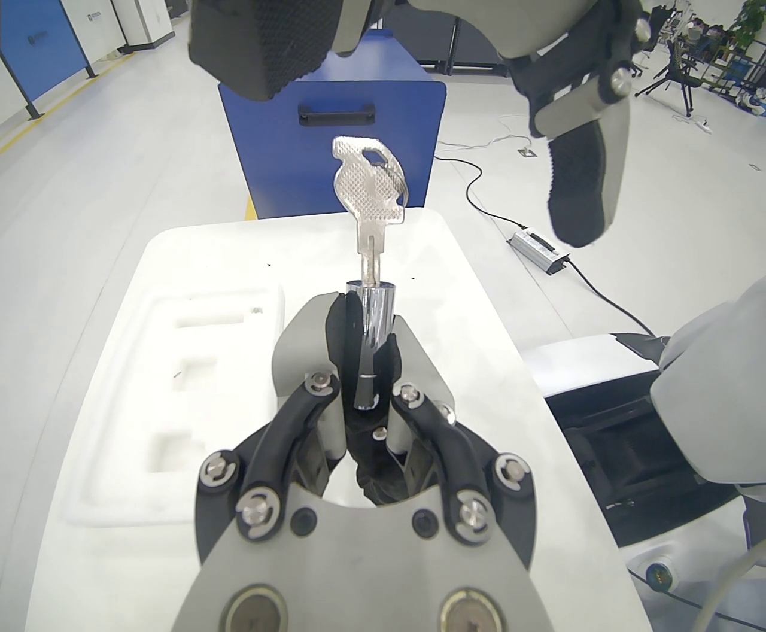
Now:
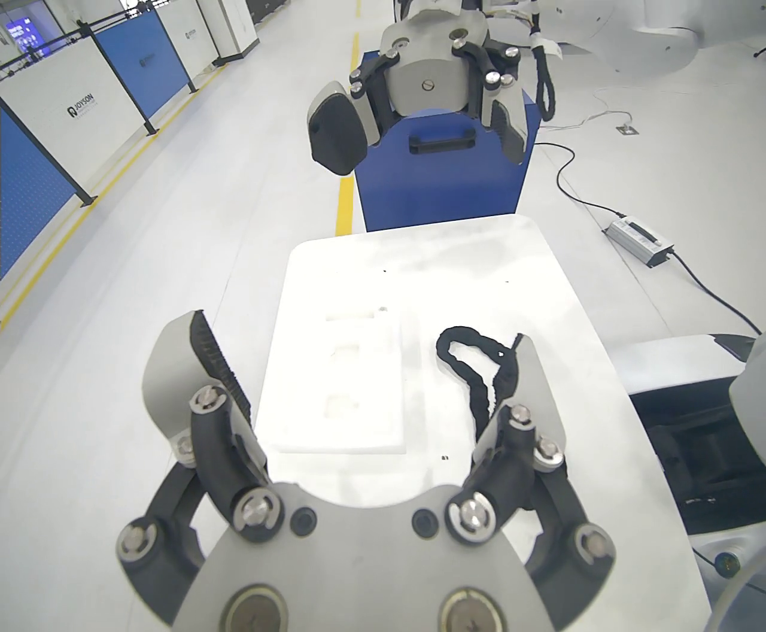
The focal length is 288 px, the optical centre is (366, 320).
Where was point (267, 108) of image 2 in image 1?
[174, 99]
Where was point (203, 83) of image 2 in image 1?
[104, 69]
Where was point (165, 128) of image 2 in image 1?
[51, 113]
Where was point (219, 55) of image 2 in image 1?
[126, 42]
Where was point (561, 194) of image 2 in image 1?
[469, 206]
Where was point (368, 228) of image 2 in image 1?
[259, 216]
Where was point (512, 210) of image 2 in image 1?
[420, 205]
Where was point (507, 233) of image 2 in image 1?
[413, 226]
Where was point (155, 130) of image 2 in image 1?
[39, 115]
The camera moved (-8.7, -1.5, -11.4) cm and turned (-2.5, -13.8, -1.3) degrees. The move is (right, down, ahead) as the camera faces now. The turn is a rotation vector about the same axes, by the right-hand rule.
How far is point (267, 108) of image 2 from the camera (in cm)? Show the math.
Same point in image 1: (174, 99)
Lens distortion: too large to triangulate
Estimated depth: about 309.4 cm
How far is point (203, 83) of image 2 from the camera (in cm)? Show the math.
Same point in image 1: (104, 69)
Lens distortion: too large to triangulate
Estimated depth: about 435.6 cm
